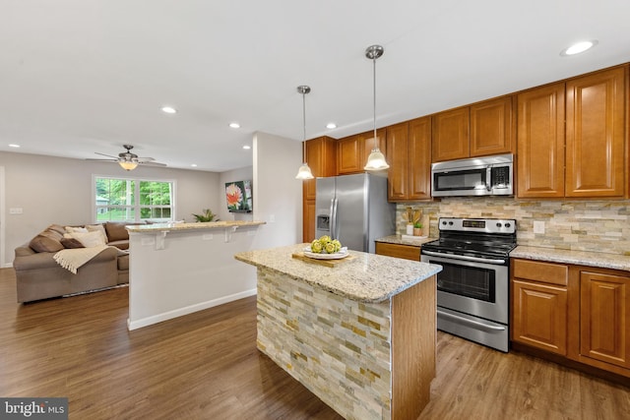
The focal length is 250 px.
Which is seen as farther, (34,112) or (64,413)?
(34,112)

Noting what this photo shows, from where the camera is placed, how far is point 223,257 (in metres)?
3.44

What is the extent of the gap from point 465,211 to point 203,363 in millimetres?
3103

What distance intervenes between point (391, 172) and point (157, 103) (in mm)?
2816

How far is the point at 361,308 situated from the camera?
1453 millimetres

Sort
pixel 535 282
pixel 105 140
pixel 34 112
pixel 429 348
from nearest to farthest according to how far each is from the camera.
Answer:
pixel 429 348
pixel 535 282
pixel 34 112
pixel 105 140

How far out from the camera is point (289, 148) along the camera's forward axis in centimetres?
397

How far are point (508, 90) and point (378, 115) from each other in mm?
1223

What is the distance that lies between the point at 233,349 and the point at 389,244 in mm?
1947

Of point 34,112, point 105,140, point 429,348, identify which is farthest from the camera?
point 105,140

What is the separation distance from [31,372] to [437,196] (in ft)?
13.1

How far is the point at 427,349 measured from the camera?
1.68 m

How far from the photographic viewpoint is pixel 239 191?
7.30 m

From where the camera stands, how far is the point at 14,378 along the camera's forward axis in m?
1.90

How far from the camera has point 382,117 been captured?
305cm

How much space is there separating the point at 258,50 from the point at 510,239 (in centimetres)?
293

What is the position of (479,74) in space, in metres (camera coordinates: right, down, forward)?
(1.35, -1.11, 2.08)

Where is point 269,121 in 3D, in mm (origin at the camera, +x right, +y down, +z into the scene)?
(-573, -1108, 3188)

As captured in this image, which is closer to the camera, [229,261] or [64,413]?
[64,413]

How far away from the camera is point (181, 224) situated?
315cm

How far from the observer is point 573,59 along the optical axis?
1884 mm

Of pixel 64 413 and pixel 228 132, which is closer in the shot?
pixel 64 413

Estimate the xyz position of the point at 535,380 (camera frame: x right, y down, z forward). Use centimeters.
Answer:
(164, 127, 189)
